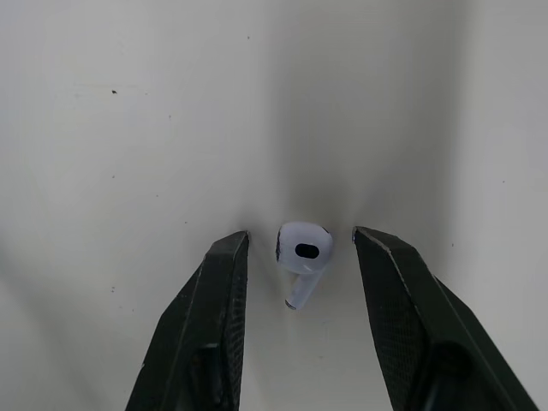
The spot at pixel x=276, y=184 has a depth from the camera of 95 mm.
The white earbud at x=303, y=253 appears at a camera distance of 100 mm.
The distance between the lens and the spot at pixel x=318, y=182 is 94 mm.
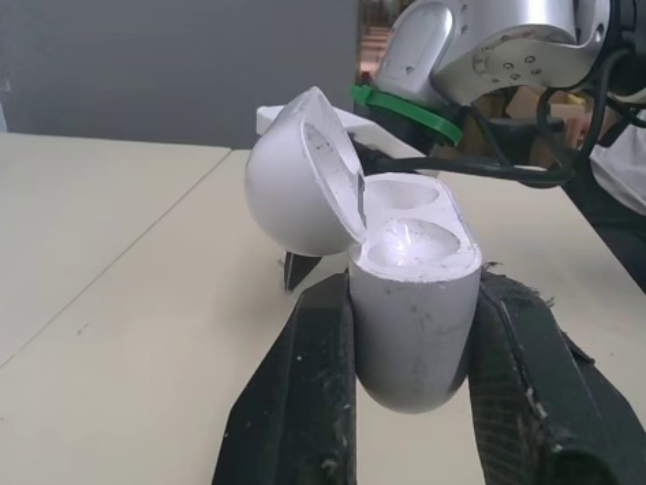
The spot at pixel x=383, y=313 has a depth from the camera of 78 mm.
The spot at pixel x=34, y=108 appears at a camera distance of 842 mm.
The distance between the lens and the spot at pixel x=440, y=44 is 318 mm.
